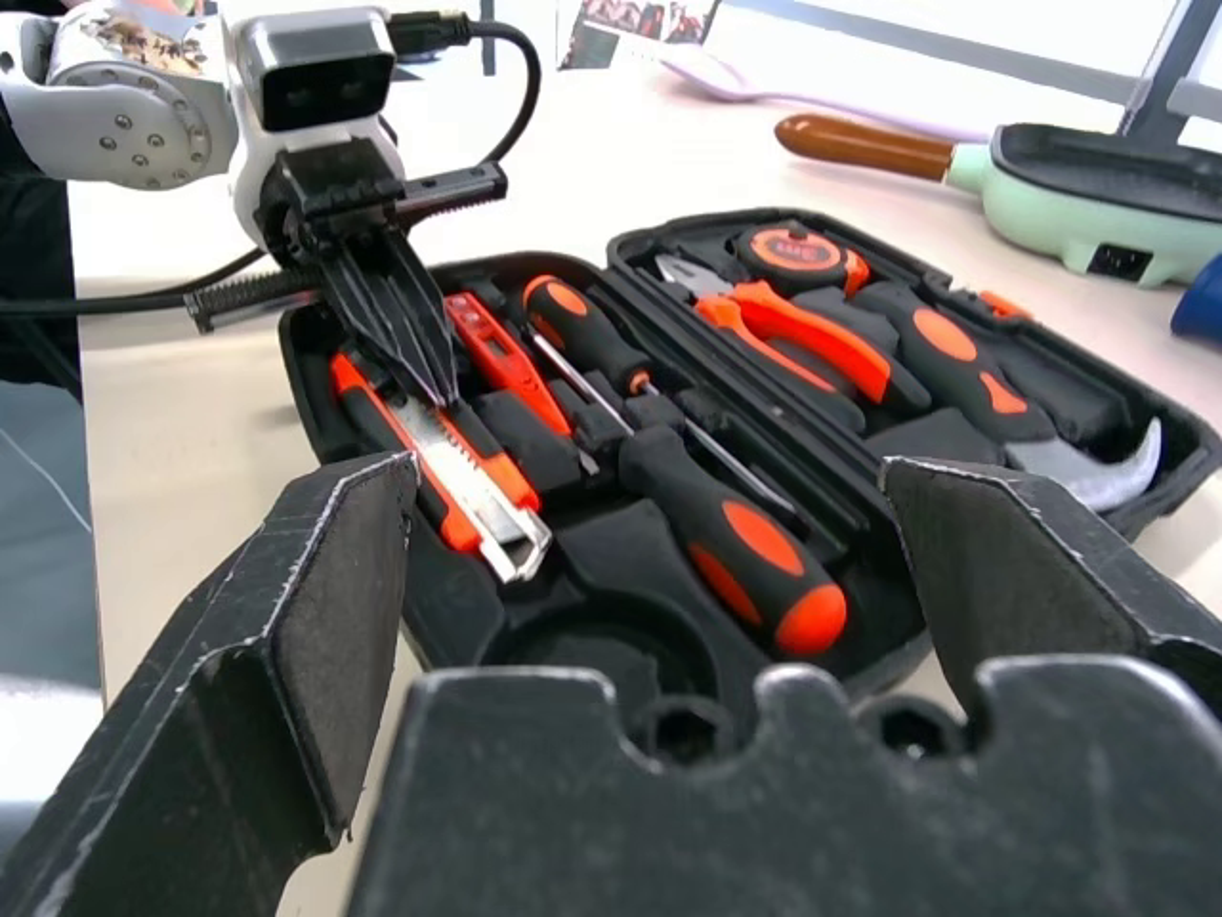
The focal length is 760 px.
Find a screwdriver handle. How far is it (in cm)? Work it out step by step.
Pixel: (760, 572)
Opposite edges: (699, 572), (761, 510)
Apparent size = √((761 − 699)² + (572 − 510)²) = 88 px
Real size ≈ 2.6 cm
Depth = focal length × real size ÷ apparent size = 760 × 2.6 ÷ 88 = 22.5 cm
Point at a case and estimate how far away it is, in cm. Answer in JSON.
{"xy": [617, 602], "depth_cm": 20.7}
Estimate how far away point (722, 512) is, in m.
0.222
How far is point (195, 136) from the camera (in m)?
0.300
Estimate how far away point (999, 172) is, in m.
0.470
